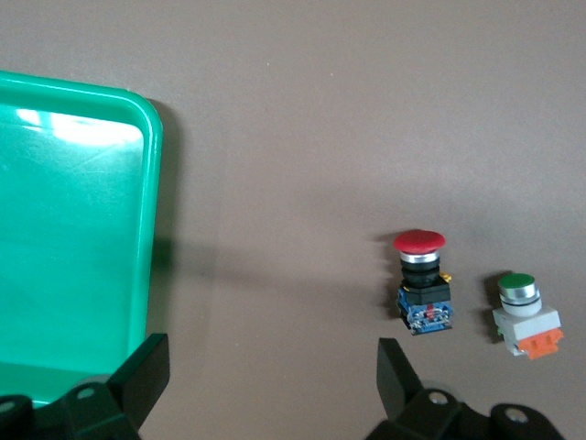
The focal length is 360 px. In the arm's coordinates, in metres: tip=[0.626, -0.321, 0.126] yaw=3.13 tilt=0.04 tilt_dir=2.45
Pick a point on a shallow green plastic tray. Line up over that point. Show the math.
Shallow green plastic tray: at (80, 144)
Where the gripper would land: (278, 281)
Offset right in the image ≈ -0.148 m
Offset up in the image ≈ 0.114 m
Image right, in the arm's axes = (cos(yaw), sin(yaw)) = (cos(3.13), sin(3.13)) = (-1.000, 0.012)
Image up, in the arm's axes = (-sin(yaw), cos(yaw)) = (-0.012, -1.000)
Move = offset right * image right + offset up * image up = -0.148 * (-1.000, 0.012) + 0.114 * (-0.012, -1.000) = (0.147, -0.116) m
Goal = tip + move = (0.626, -0.321) + (0.147, -0.116) = (0.773, -0.437) m
Distance to move = sqrt(0.147^2 + (-0.116)^2) = 0.187 m
Lined up already (within 0.02 m)? 0.187 >= 0.02, so no
